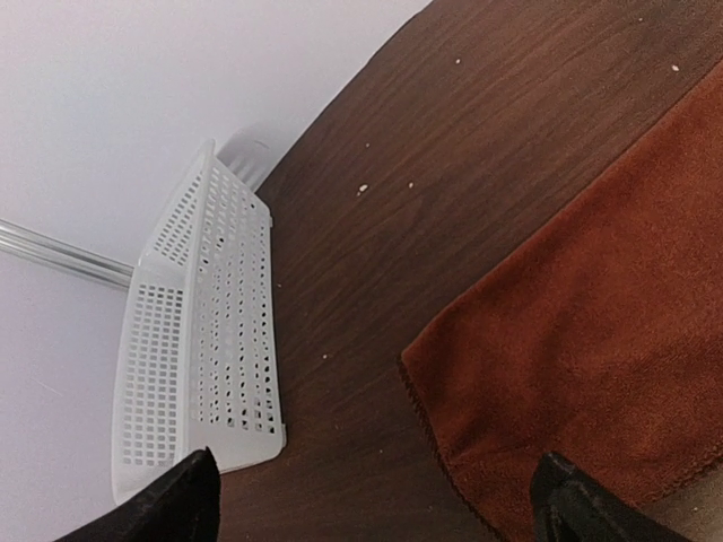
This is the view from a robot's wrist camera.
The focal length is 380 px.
Could you check which is nearer to the camera, pixel (147, 462) or pixel (441, 103)? -> pixel (441, 103)
How far is pixel (571, 337) from where the picture was taken? -> 15.9 cm
closer to camera: pixel (231, 62) or pixel (392, 268)? -> pixel (392, 268)
Please report the distance between the lens and pixel (510, 305). -> 18.7 cm
What is the depth value of pixel (310, 500)? -> 25.0 cm
Checking: how far is pixel (231, 62) from pixel (392, 268)? -> 30.1 cm
